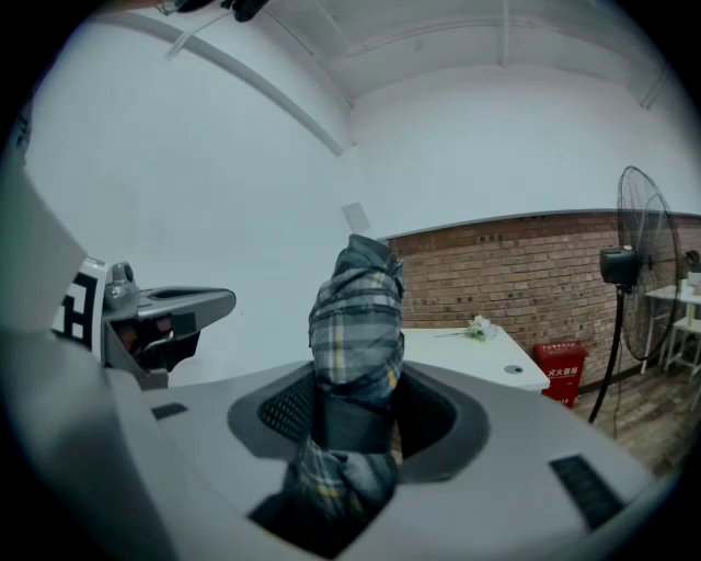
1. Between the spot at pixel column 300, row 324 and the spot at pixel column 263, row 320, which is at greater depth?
the spot at pixel column 300, row 324
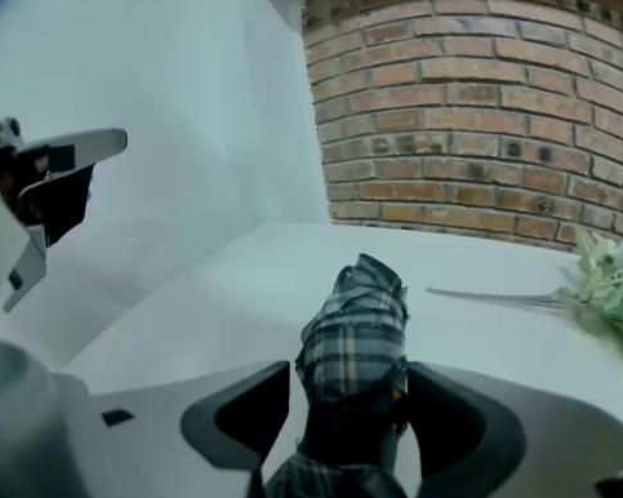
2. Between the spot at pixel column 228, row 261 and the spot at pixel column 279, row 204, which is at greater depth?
the spot at pixel column 279, row 204
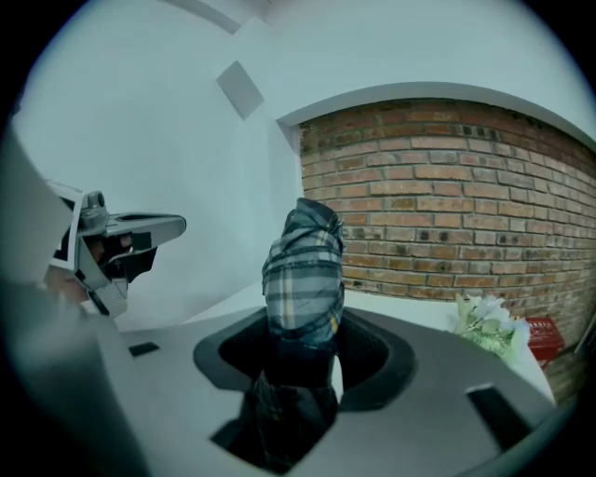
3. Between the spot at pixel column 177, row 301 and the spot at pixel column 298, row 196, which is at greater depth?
the spot at pixel column 298, row 196
